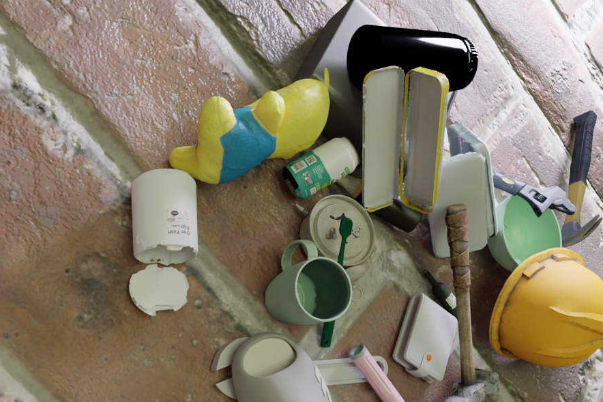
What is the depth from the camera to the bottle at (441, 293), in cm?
100.7
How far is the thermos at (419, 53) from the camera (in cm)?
89.6
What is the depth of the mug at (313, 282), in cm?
82.0
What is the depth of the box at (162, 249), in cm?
74.3
